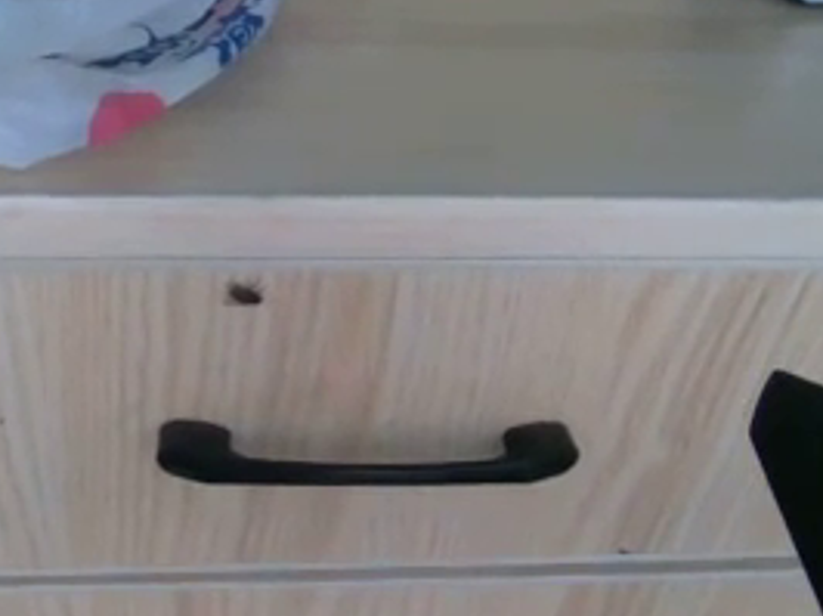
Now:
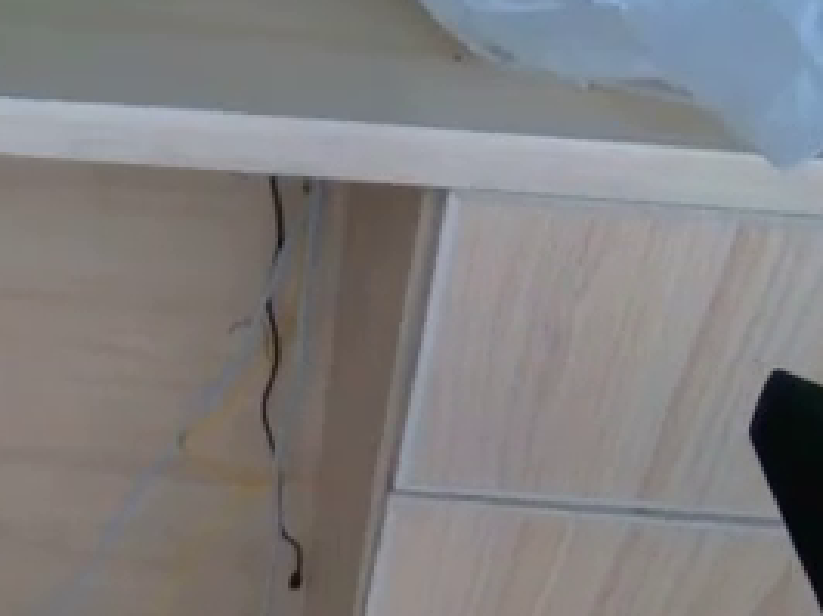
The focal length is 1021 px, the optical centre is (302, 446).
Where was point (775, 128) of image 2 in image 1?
out of view
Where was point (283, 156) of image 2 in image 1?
out of view
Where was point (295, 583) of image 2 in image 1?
out of view
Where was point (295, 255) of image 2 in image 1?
out of view
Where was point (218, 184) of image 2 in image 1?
out of view
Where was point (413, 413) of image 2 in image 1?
out of view
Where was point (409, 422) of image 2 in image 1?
out of view
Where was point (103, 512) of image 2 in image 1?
out of view
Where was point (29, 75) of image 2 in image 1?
out of view
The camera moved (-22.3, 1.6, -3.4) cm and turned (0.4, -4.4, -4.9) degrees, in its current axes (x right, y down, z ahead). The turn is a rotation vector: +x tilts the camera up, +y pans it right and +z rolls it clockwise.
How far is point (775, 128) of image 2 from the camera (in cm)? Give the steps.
Match in image 1: out of view, so can't triangulate
Depth ≈ 23.6 cm
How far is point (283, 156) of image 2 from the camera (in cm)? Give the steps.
Match in image 1: out of view, so can't triangulate
Depth ≈ 29.9 cm
